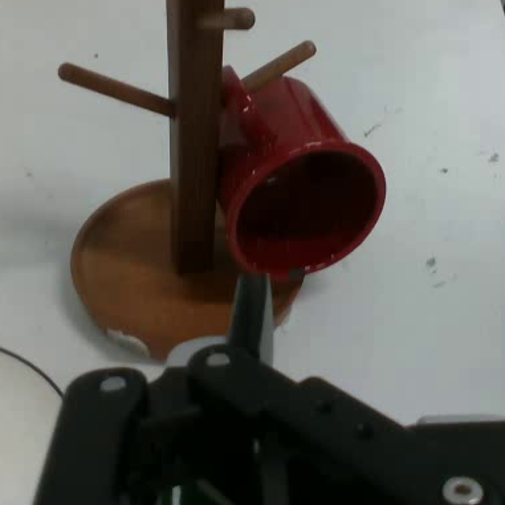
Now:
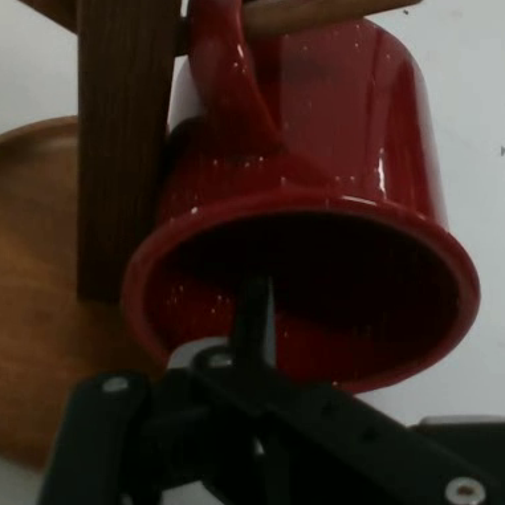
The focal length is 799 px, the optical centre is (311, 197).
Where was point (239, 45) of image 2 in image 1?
[247, 96]
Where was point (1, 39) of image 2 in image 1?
[52, 169]
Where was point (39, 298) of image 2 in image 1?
[159, 281]
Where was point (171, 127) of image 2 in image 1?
[214, 153]
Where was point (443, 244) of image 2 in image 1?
[360, 153]
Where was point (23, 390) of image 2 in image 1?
[176, 322]
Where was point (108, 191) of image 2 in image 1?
[194, 195]
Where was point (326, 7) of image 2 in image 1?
[277, 69]
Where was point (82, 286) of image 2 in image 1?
[182, 265]
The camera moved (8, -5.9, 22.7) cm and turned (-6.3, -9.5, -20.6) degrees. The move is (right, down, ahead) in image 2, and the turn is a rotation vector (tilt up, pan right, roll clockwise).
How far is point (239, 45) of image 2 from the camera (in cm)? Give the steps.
Same point in image 1: (247, 96)
Lens distortion: small
With the camera's turn undone = (247, 96) rotated by (6.3, 9.5, 20.6) degrees = (434, 14)
Parallax in x = 434 - 239 = 195 px
Pixels from centre = 434 - 311 = 123 px
Depth = (focal length · move right - pixels from centre · move ahead) / parallax = (799 · 8 - 123 · 22.7) / 195 = (6392 - 2792.1) / 195 = 3599.9 / 195 = 18.5 cm
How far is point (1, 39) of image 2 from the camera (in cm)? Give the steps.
Same point in image 1: (52, 169)
Lens distortion: small
With the camera's turn undone = (52, 169) rotated by (6.3, 9.5, 20.6) degrees = (228, 20)
Parallax in x = 228 - 1 = 227 px
Pixels from centre = 228 - 311 = -83 px
Depth = (focal length · move right - pixels from centre · move ahead) / parallax = (799 · 8 - (-83) · 22.7) / 227 = (6392 - (-1884.1)) / 227 = 8276.1 / 227 = 36.5 cm
